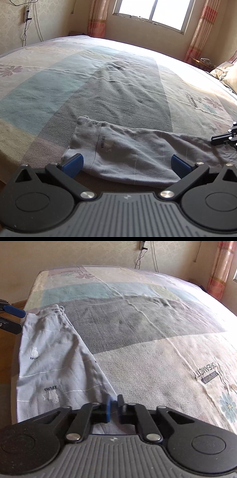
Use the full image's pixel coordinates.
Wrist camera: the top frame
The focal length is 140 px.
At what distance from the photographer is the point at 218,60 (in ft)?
5.890

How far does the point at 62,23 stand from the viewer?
1700 millimetres

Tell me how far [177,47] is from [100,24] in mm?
1502

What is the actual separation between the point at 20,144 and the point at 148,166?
0.202 meters

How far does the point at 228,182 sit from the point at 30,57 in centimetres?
72.4

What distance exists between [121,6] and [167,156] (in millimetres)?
2865

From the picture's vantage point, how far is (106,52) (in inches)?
27.16

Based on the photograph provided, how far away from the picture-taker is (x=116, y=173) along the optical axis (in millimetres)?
162

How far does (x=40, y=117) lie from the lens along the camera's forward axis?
226 mm

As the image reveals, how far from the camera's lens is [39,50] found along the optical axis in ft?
1.945

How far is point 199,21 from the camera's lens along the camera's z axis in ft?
5.522

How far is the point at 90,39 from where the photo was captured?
114.6 cm

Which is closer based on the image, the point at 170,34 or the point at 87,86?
the point at 87,86

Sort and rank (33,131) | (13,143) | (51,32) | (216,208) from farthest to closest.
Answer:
1. (51,32)
2. (33,131)
3. (13,143)
4. (216,208)

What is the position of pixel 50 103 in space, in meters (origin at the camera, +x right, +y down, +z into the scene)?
(-0.144, -0.032, 0.262)

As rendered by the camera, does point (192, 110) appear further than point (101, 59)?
No

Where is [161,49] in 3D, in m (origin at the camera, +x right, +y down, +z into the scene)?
(0.794, -1.320, 2.243)
